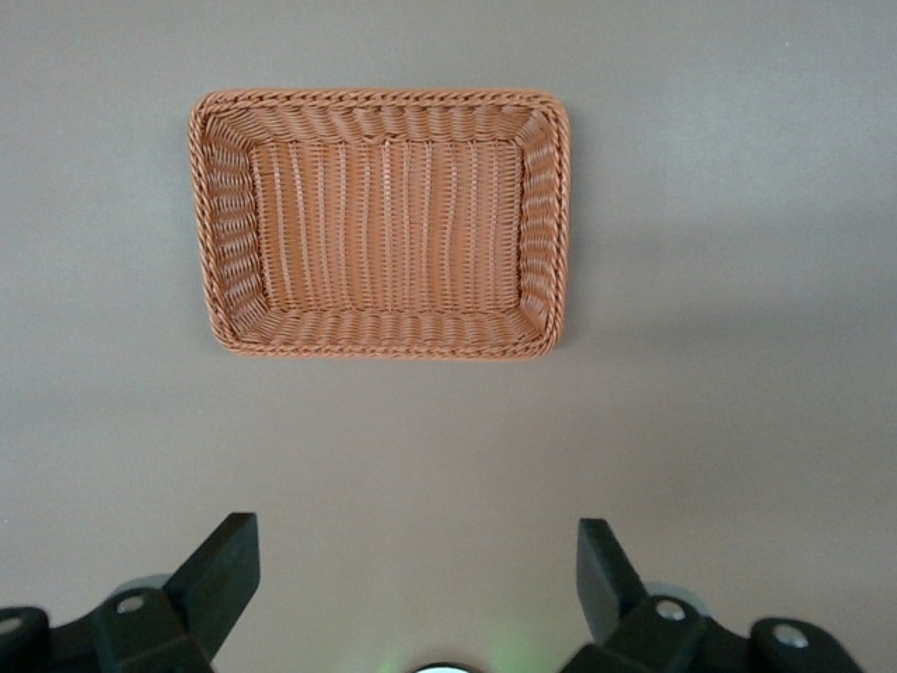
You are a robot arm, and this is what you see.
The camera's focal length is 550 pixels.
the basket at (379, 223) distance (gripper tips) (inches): 17.3
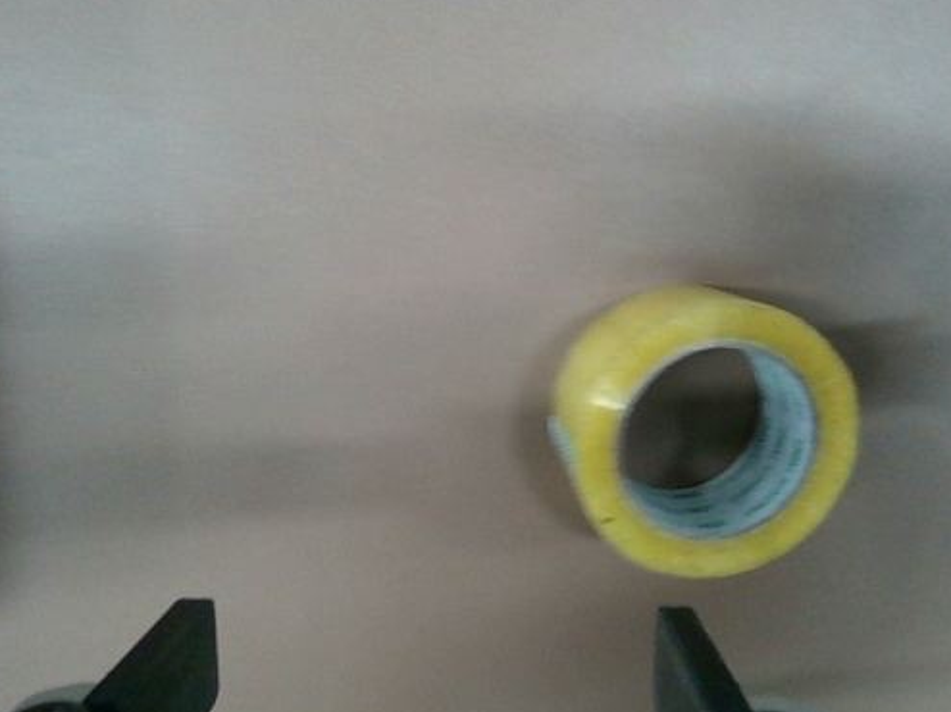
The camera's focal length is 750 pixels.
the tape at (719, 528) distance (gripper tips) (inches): 6.7
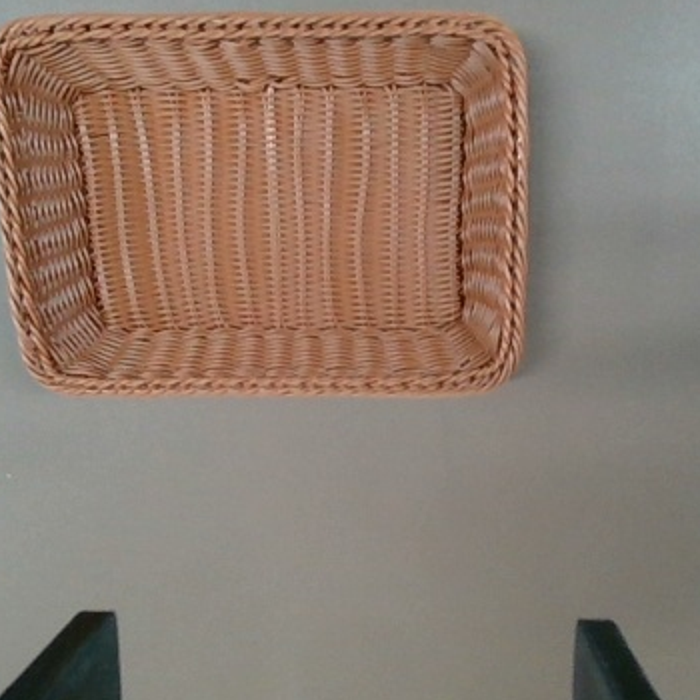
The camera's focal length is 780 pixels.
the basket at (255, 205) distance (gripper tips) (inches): 17.5
